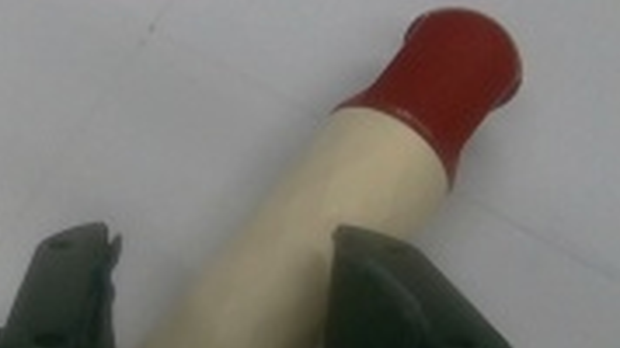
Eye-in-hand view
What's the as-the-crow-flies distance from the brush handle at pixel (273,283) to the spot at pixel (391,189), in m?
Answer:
about 0.029 m
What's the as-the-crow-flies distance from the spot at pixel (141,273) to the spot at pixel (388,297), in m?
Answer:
about 0.057 m
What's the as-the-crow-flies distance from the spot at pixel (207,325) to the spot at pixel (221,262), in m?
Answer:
about 0.012 m
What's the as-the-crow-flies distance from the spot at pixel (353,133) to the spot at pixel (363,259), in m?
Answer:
about 0.041 m
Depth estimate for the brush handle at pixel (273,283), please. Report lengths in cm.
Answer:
about 9.9 cm
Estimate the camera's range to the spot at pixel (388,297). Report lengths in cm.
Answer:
about 8.6 cm
